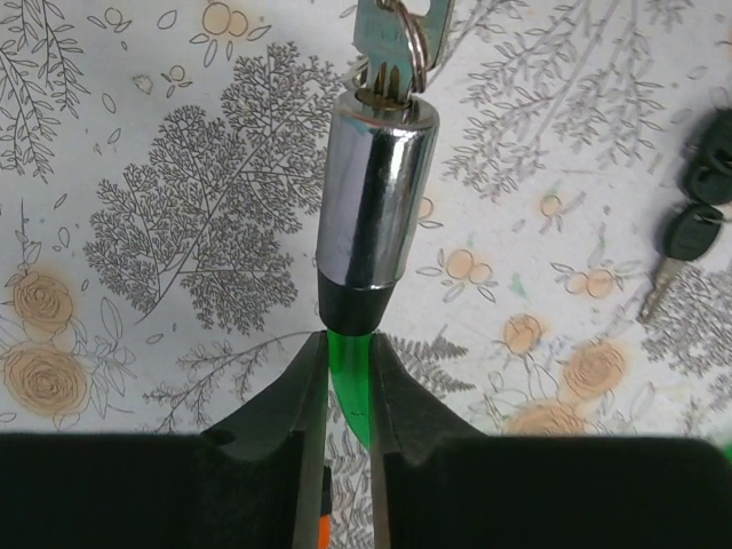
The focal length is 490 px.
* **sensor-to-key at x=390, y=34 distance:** 12 cm
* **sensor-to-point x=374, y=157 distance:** 11 cm
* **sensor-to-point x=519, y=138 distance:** 19 cm
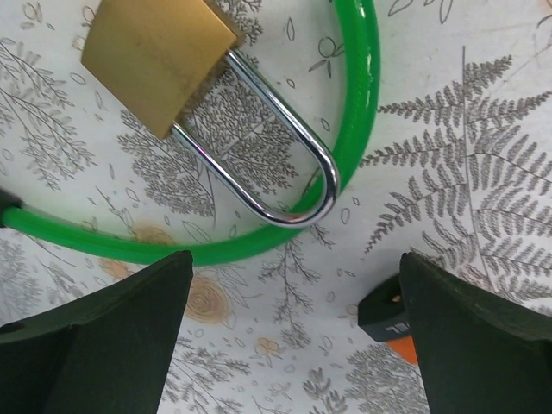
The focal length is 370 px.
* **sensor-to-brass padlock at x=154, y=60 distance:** 14 cm
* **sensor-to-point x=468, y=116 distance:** 13 cm
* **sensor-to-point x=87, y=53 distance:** 15 cm
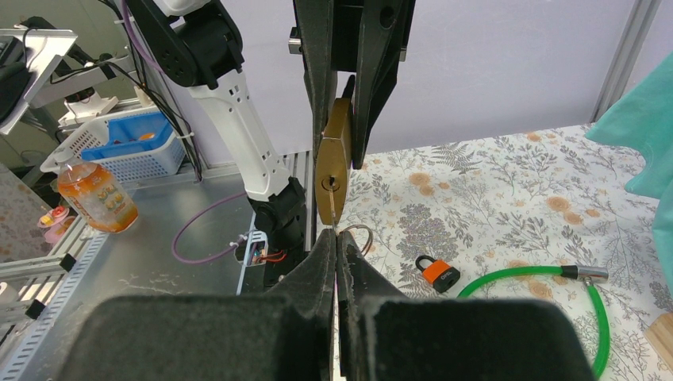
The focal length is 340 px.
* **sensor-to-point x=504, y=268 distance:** 55 cm
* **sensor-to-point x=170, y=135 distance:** 88 cm
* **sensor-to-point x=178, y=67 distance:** 40 cm
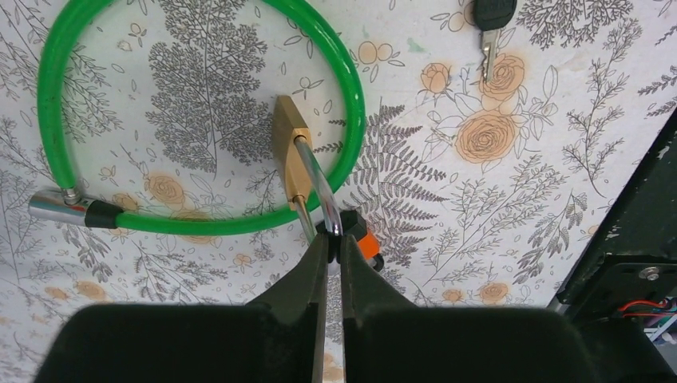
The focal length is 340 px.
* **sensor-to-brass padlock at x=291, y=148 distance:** 18 cm
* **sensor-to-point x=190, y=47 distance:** 20 cm
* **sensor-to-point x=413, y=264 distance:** 31 cm
